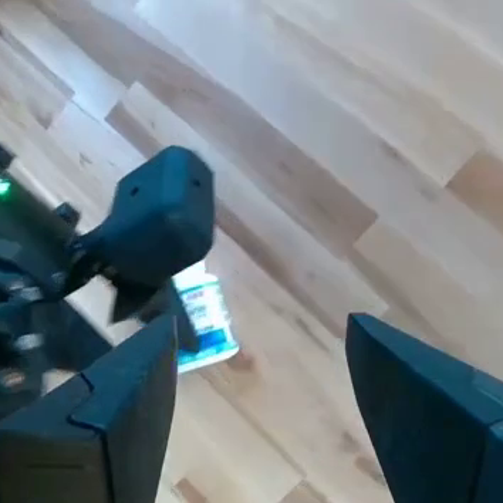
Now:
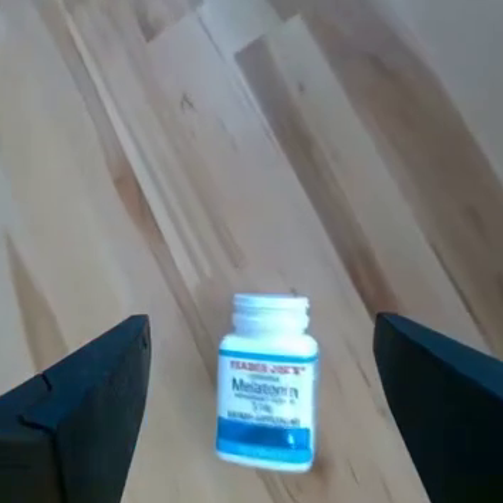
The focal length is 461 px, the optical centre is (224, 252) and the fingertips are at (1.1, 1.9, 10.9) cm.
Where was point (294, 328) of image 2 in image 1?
[201, 272]
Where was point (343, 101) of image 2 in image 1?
[181, 123]
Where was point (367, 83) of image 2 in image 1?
[192, 108]
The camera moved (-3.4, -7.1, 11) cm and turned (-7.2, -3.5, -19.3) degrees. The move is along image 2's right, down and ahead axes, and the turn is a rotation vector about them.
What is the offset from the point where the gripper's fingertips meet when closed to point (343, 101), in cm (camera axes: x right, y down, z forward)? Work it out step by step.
Same point in image 1: (181, 123)
Lens distortion: small
Corrected for the turn = (181, 123) rotated by (7.2, 3.5, 19.3) degrees = (264, 56)
Disparity in x = 264 - 343 = -79 px
Pixels from centre = 264 - 224 = 40 px
Depth = (focal length * move right - pixels from centre * move ahead) / disparity = (461 * (-3.4) - 40 * 11) / (-79) = (-1567.4 - 440) / (-79) = -2007.4 / (-79) = 25.4 cm
Right of the camera = (x - centre x) * depth / focal length = (343 - 224) * 25.4 / 461 = 6.6 cm
Down from the camera = (y - centre y) * depth / focal length = (101 - 252) * 25.4 / 461 = -8.3 cm
From the fingertips = (right, down, depth) - fingertips = (6.6, -8.3, 25.4) - (1.1, 1.9, 10.9) = (5.5, -10.2, 14.5) cm
Would the fingertips close on that exact spot? no
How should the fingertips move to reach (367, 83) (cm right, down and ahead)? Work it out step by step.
Same point in image 1: (192, 108)
Lens distortion: small
Corrected for the turn = (192, 108) rotated by (7.2, 3.5, 19.3) degrees = (281, 45)
Disparity in x = 281 - 367 = -86 px
Pixels from centre = 281 - 224 = 57 px
Depth = (focal length * move right - pixels from centre * move ahead) / disparity = (461 * (-3.4) - 57 * 11) / (-86) = (-1567.4 - 627) / (-86) = -2194.4 / (-86) = 25.5 cm
Right of the camera = (x - centre x) * depth / focal length = (367 - 224) * 25.5 / 461 = 7.9 cm
Down from the camera = (y - centre y) * depth / focal length = (83 - 252) * 25.5 / 461 = -9.3 cm
From the fingertips = (right, down, depth) - fingertips = (7.9, -9.3, 25.5) - (1.1, 1.9, 10.9) = (6.8, -11.2, 14.6) cm
Would the fingertips close on that exact spot? no
